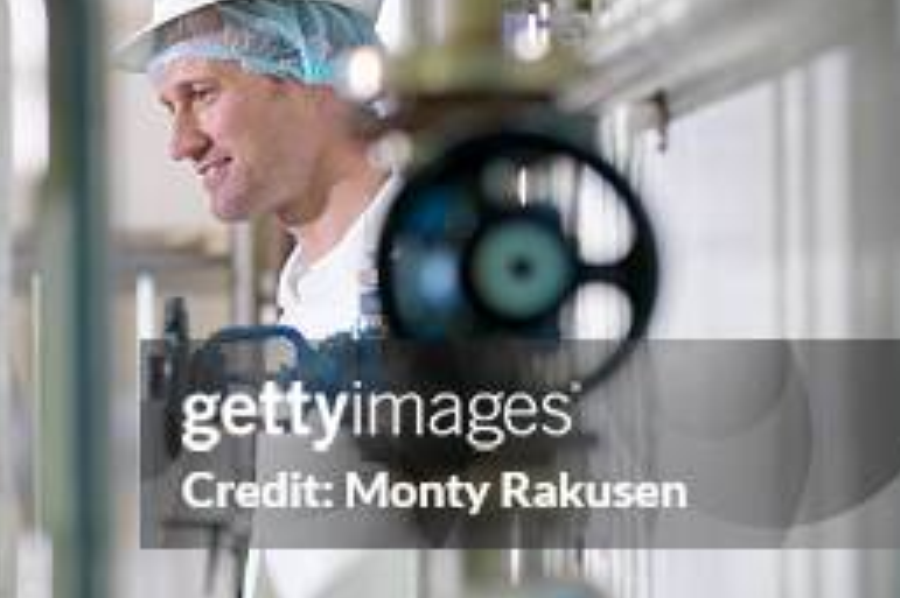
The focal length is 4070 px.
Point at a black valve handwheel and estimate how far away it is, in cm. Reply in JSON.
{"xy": [509, 246], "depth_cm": 221.9}
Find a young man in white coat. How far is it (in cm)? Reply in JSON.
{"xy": [334, 208], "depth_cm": 449.3}
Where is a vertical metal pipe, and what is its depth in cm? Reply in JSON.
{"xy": [75, 410], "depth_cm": 215.1}
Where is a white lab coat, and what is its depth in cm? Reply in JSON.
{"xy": [337, 589], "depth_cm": 405.0}
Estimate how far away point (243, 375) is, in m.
4.240
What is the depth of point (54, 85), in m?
2.175
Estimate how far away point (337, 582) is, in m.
4.054
